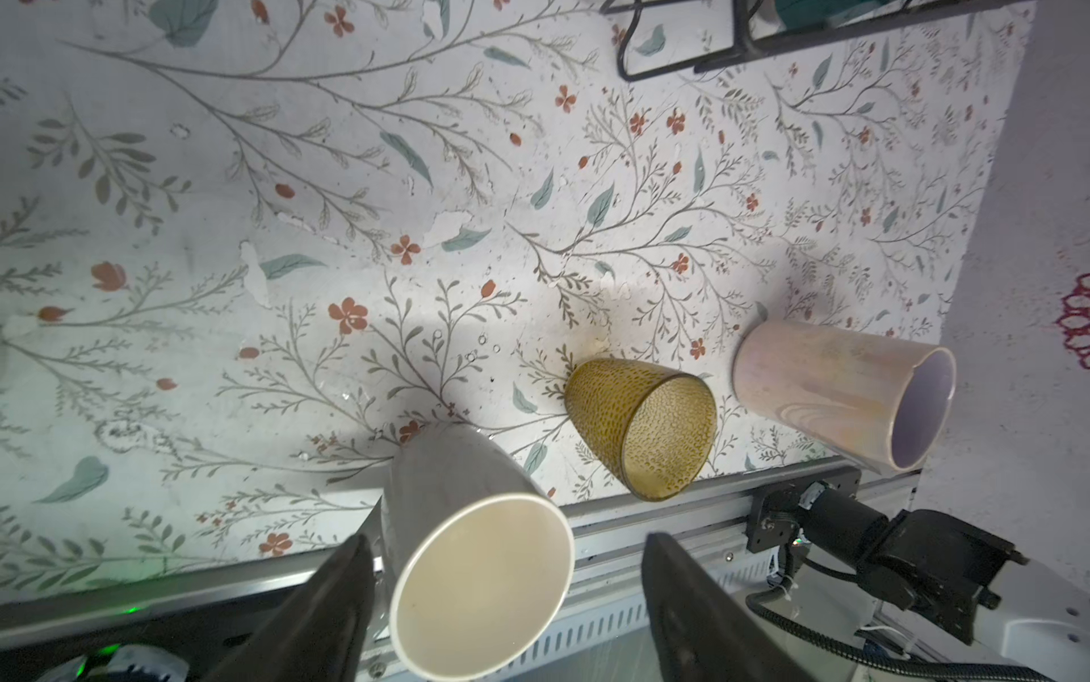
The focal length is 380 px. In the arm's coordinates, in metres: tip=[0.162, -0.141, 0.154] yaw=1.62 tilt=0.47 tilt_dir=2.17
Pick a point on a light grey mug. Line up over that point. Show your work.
Light grey mug: at (471, 507)
Where the gripper would land: (406, 373)
Error right in the image: about 0.006 m
Error up in the image: about -0.021 m
Image right, in the arm's axes = (cos(yaw), sin(yaw)) = (cos(1.62), sin(1.62)) = (-0.049, 0.999)
Image up, in the arm's axes = (-sin(yaw), cos(yaw)) = (-0.999, -0.049)
Move = error right * image right + error up * image up = 0.006 * (-0.049, 0.999) + (-0.021) * (-0.999, -0.049) = (0.021, 0.007) m
Target = tip + move = (0.162, -0.141) + (0.021, 0.007) = (0.183, -0.134) m
Distance to move = sqrt(0.021^2 + 0.007^2) = 0.022 m
Already lined up (within 0.02 m)? 0.022 >= 0.02, so no
